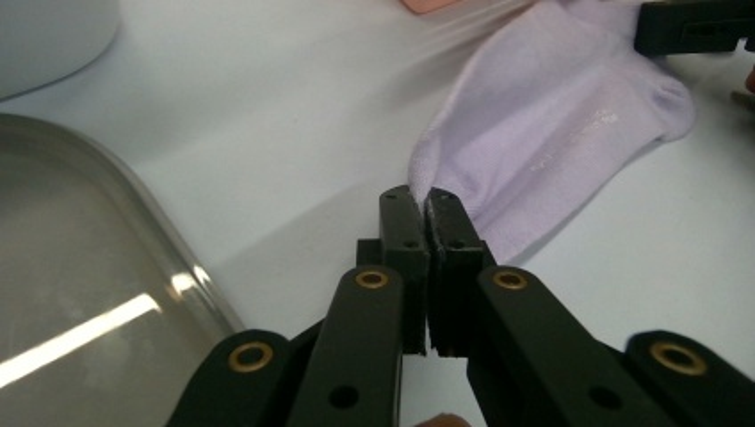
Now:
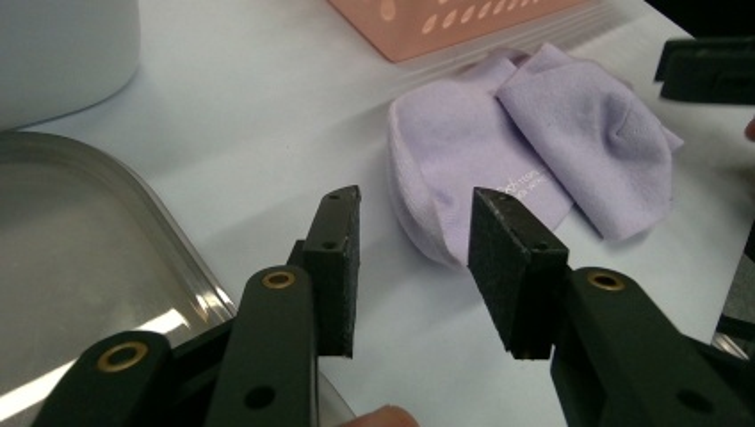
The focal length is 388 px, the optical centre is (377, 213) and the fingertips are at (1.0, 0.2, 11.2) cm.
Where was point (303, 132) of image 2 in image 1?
[315, 103]
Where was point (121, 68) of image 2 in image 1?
[101, 28]
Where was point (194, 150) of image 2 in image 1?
[188, 127]
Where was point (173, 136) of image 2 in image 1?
[162, 111]
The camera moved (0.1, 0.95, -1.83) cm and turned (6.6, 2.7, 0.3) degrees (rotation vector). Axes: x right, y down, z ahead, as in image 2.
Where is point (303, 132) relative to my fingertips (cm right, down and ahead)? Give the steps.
In image 1: (315, 103)
Lens distortion: small
Corrected for the turn = (315, 103) rotated by (-6.6, -2.7, -0.3) degrees = (297, 150)
Shift in y = 150 − 132 = 18 px
Pixels from centre = 150 − 213 = -63 px
Depth = (focal length × move down − pixels from centre × move ahead) / shift = (388 × 0.95 − (-63) × (-1.83)) / 18 = (368.6 − 115.29) / 18 = 253.31 / 18 = 14.1 cm
Right of the camera = (x − centre x) × depth / focal length = (303 − 377) × 14.1 / 388 = -2.7 cm
Down from the camera = (y − centre y) × depth / focal length = (132 − 213) × 14.1 / 388 = -2.9 cm
From the fingertips = (right, down, depth) − fingertips = (-2.7, -2.9, 14.1) − (1.0, 0.2, 11.2) = (-3.7, -3.1, 2.9) cm
Between the fingers? no
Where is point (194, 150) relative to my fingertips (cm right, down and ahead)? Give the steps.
In image 1: (188, 127)
Lens distortion: small
Corrected for the turn = (188, 127) rotated by (-6.6, -2.7, -0.3) degrees = (168, 172)
Shift in x = 168 − 194 = -26 px
Pixels from centre = 168 − 377 = -209 px
Depth = (focal length × move right − pixels from centre × move ahead) / shift = (388 × 0.1 − (-209) × (-1.83)) / (-26) = (38.8 − 382.47) / (-26) = -343.67 / (-26) = 13.2 cm
Right of the camera = (x − centre x) × depth / focal length = (194 − 377) × 13.2 / 388 = -6.2 cm
Down from the camera = (y − centre y) × depth / focal length = (150 − 213) × 13.2 / 388 = -2.1 cm
From the fingertips = (right, down, depth) − fingertips = (-6.2, -2.1, 13.2) − (1.0, 0.2, 11.2) = (-7.2, -2.3, 2.0) cm
Between the fingers? no
